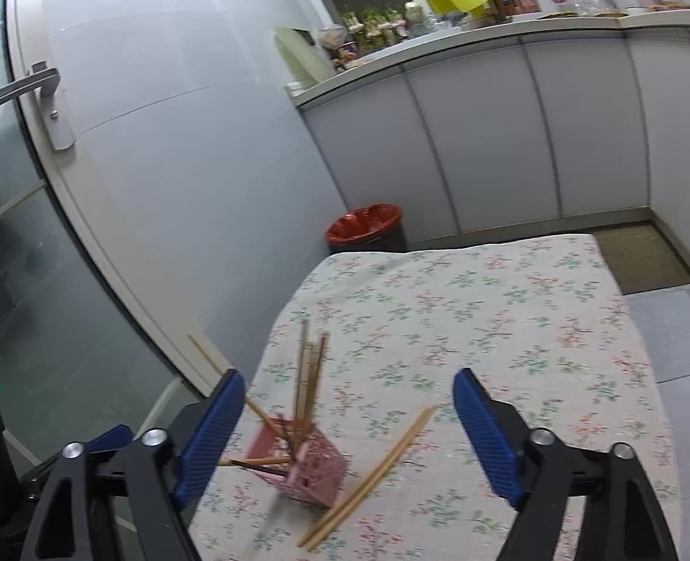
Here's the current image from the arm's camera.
farther from camera (pixel [511, 421] vs pixel [194, 178]) ... Pixel [194, 178].
farther from camera (pixel [307, 289] vs pixel [251, 540]) ... Pixel [307, 289].
farther from camera (pixel [574, 134] vs pixel [358, 41]) ... Pixel [358, 41].
pixel [278, 66] z distance from camera ... 0.945 metres.
range pixel [251, 540] to pixel [358, 41] ... 1.810 metres.
pixel [574, 134] / pixel [307, 289] distance ... 0.958 metres.
pixel [194, 178] ↔ pixel [511, 421] distance ... 0.733 metres.
